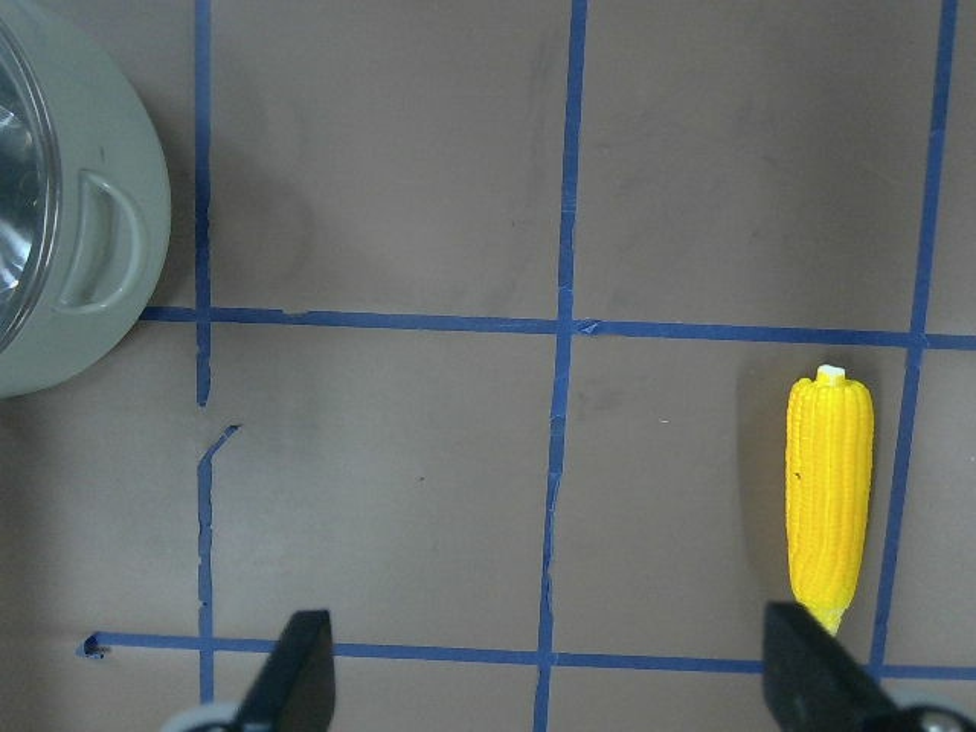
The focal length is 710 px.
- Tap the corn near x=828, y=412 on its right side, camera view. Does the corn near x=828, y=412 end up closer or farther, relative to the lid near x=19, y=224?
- closer
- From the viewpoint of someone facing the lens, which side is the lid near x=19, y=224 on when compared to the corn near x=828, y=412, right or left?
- right
